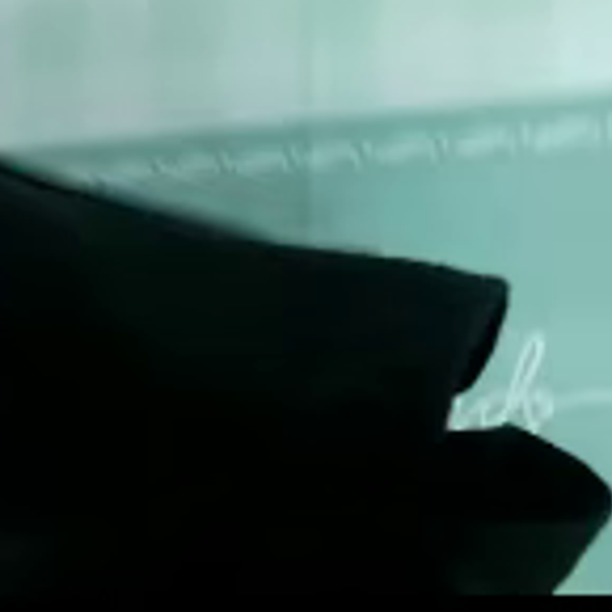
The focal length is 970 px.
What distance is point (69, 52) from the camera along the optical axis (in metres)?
0.506

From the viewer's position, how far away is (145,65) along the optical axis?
0.491m

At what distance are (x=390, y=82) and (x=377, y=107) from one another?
0.043 ft

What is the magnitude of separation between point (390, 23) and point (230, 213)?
0.383 ft

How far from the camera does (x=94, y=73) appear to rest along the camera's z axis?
49.9 cm

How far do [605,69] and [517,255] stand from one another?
88 millimetres

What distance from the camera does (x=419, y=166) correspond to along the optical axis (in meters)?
0.435

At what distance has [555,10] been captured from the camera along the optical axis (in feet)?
1.400

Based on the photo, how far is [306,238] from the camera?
0.449 metres

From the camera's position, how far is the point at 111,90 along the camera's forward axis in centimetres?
49.5

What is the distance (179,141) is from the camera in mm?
479

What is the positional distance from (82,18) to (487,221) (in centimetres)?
24.3

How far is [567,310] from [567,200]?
0.047m

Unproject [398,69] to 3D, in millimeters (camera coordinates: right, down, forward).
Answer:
(43, -109, 446)

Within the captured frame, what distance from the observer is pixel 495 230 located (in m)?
0.419

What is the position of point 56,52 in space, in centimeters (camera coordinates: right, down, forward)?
(-13.2, -13.4, 50.8)

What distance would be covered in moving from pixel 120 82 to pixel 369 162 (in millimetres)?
143

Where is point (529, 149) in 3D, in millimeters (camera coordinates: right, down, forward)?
(97, -68, 420)
